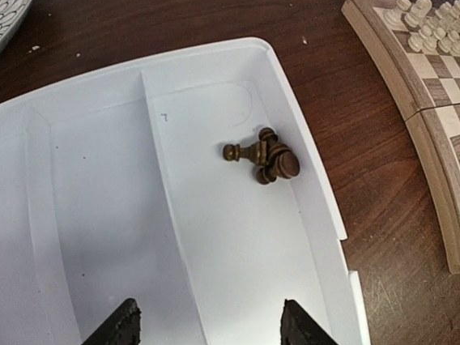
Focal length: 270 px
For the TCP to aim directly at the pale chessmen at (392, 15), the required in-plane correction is 180 mm right and 148 mm up.
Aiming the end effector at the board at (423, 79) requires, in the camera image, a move up.
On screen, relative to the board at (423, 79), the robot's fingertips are lower.
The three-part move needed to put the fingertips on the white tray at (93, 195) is 76 mm left, 5 mm up and 81 mm forward.
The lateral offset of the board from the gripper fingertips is 192 mm right.
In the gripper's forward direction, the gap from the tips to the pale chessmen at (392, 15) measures 182 mm.
